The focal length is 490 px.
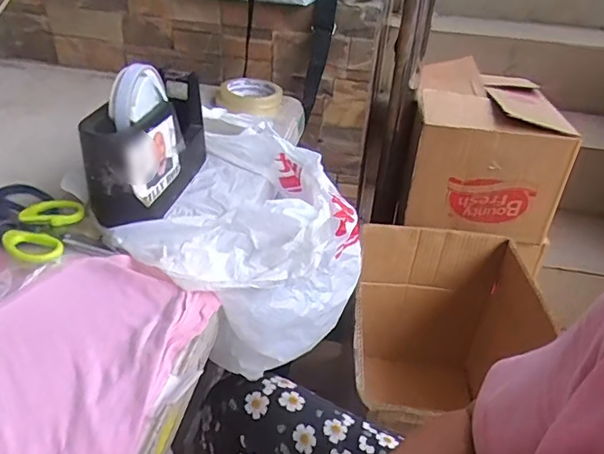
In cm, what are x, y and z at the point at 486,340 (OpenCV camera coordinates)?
(35.9, 22.0, 94.6)

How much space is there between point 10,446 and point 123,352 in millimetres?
83

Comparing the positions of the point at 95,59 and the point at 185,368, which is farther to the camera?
the point at 95,59

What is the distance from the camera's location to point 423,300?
907 mm

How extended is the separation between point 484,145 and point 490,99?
0.137 meters

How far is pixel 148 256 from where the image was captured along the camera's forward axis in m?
0.406

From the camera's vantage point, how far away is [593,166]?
130.3cm

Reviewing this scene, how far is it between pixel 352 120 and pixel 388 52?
837 mm

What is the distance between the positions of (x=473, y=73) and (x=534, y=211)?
1.083 feet

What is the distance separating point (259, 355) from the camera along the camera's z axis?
0.436 meters

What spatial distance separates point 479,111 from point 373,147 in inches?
18.77

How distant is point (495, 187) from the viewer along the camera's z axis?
838 mm

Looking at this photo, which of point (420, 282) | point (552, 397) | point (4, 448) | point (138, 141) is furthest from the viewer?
point (420, 282)

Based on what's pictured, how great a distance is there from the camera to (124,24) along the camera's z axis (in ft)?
2.924

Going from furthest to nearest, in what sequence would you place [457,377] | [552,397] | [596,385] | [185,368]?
1. [457,377]
2. [185,368]
3. [552,397]
4. [596,385]

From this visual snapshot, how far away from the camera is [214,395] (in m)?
0.478

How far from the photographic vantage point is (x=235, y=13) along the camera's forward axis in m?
0.808

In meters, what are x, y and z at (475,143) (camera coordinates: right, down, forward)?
(0.289, -0.138, 0.809)

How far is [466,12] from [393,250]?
4.561ft

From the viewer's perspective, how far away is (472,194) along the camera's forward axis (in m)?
0.853

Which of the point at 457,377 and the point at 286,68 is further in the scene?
the point at 457,377

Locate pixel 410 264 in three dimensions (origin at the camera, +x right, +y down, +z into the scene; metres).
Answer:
(0.193, 0.066, 0.862)

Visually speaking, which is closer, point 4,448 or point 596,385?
point 596,385
